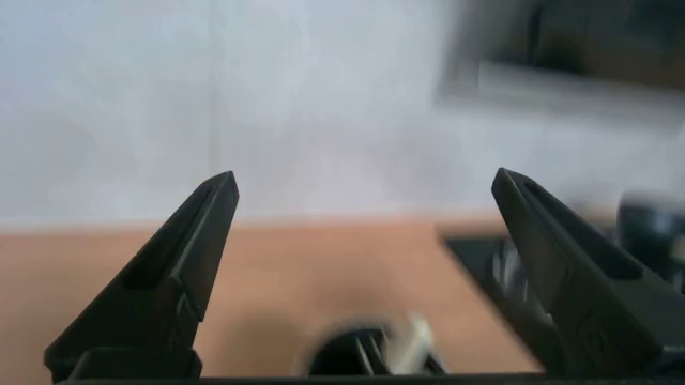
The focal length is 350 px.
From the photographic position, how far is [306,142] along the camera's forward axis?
700 mm

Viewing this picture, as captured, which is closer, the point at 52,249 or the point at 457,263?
the point at 52,249

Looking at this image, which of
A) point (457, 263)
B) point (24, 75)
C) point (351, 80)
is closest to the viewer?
point (24, 75)

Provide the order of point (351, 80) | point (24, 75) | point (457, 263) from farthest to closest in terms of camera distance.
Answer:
point (457, 263) → point (351, 80) → point (24, 75)

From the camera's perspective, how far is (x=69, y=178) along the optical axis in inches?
23.25

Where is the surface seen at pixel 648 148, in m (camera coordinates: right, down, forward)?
(0.970, -0.153, 1.075)

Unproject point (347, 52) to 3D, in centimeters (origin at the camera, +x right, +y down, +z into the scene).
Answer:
(0.9, -25.7, 61.7)

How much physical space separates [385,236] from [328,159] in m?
0.241

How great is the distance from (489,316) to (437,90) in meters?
0.480

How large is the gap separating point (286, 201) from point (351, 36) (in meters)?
0.367

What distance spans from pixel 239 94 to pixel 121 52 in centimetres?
17.9

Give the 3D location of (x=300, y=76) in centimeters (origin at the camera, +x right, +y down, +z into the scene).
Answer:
(-7.5, -21.4, 61.4)

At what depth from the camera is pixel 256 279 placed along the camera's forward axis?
0.620 meters

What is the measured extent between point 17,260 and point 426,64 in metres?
0.778

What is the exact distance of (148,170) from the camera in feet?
2.065

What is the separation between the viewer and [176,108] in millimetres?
577

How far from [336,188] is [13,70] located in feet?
1.893

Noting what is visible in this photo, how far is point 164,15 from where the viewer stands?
494mm

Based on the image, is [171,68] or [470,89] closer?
[171,68]

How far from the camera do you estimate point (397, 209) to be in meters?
0.923

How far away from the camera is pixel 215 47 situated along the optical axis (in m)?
0.541

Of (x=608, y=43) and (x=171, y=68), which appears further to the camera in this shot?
(x=608, y=43)

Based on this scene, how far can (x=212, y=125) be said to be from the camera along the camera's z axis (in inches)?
24.25
